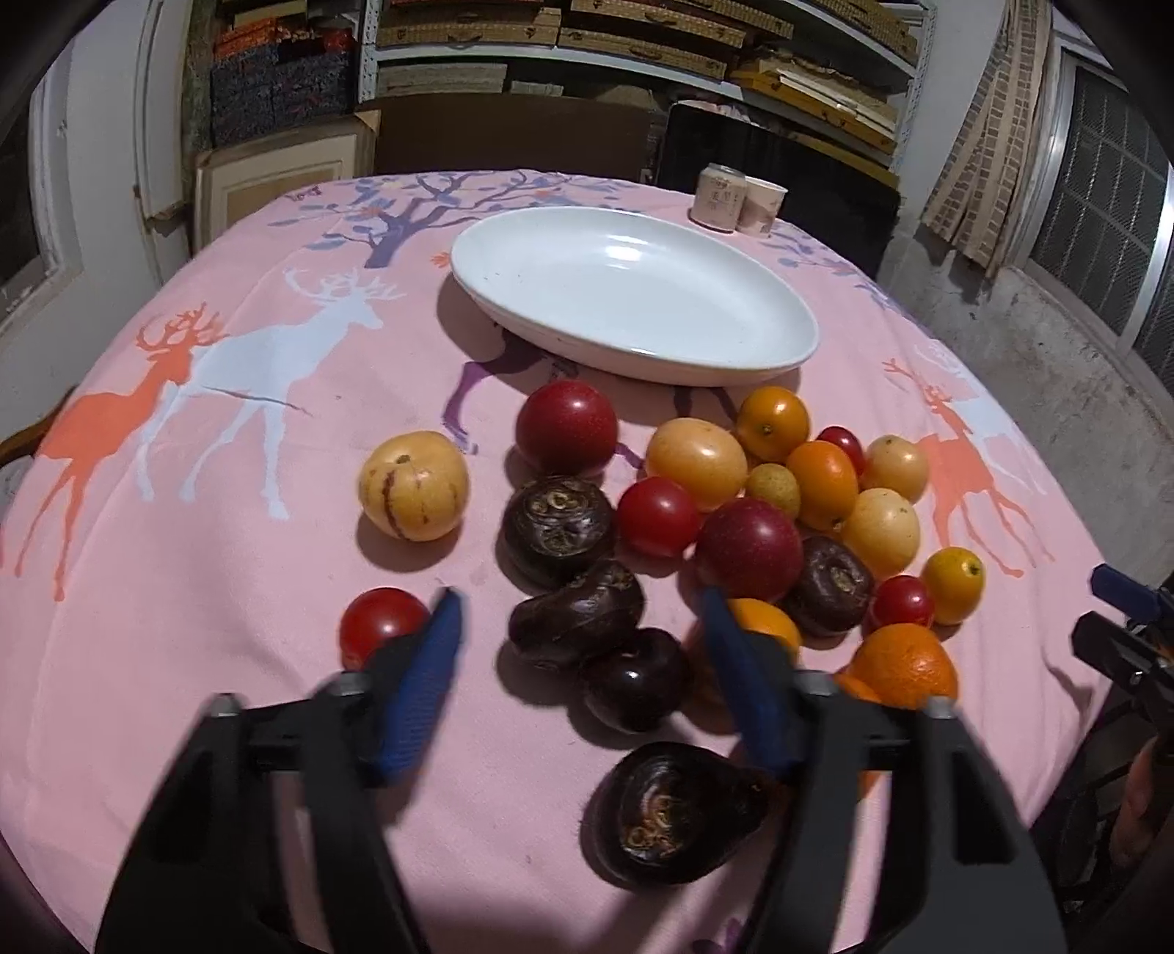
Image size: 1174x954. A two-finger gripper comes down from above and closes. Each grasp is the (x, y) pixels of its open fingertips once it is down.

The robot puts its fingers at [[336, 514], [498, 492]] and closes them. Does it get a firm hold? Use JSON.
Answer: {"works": true}

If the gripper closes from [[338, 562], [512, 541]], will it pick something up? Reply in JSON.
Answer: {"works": false, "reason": "slips"}

